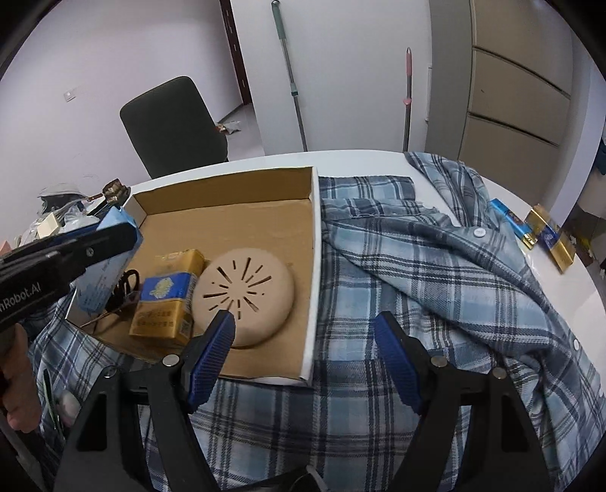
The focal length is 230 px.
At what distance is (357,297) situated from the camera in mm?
171

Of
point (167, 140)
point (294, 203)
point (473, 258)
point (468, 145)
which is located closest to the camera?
point (473, 258)

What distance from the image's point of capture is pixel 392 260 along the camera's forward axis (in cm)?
16.7

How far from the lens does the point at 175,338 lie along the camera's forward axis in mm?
138

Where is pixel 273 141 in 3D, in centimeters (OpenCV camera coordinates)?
(-17.0, -65.6, 126.2)

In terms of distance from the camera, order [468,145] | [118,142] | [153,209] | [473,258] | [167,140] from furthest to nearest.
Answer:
[118,142] → [167,140] → [468,145] → [153,209] → [473,258]

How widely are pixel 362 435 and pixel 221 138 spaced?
4.117 feet

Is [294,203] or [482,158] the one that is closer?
[294,203]

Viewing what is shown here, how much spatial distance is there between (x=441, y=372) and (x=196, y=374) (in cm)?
8.6

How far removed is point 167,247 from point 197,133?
0.888 meters

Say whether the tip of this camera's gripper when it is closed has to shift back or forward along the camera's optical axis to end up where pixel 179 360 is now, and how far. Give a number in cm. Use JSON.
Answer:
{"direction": "back", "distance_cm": 5.9}

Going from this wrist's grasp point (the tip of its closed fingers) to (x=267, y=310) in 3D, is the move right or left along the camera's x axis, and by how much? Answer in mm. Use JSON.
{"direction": "left", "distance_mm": 24}

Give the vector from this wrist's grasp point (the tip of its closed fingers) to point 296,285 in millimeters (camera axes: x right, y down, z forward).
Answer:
(-5, -11, 49)

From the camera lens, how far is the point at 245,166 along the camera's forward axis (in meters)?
0.329

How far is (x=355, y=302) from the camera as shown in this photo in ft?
0.550

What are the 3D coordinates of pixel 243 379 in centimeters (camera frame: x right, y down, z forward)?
(-3.1, 6.7, 10.7)

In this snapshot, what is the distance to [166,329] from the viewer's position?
142 mm

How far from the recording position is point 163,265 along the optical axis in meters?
0.189

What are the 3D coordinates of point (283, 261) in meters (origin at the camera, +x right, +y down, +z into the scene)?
(-0.015, 0.008, 0.194)

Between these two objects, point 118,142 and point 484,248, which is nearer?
point 484,248

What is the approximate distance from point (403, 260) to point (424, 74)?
120.1cm

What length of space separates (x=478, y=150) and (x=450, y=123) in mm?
183

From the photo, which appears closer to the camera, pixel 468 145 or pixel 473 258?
pixel 473 258

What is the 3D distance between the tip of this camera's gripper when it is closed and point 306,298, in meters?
0.041

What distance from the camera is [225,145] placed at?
43.47 inches

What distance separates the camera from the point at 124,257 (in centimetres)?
12.6
